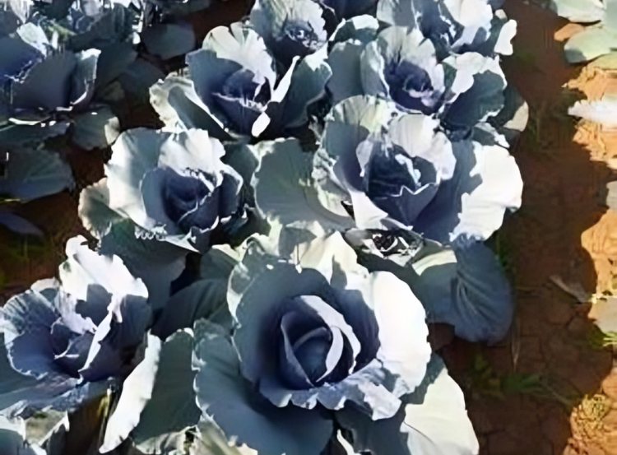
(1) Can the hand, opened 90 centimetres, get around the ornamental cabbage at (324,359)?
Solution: Yep.
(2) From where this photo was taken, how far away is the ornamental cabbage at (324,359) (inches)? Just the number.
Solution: 79.4
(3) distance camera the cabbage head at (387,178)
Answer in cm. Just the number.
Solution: 228.3
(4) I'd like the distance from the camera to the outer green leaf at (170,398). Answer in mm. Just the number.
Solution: 2051
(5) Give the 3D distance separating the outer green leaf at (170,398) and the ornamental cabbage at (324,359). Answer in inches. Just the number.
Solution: 10.0
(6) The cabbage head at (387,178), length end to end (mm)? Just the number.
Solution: 465
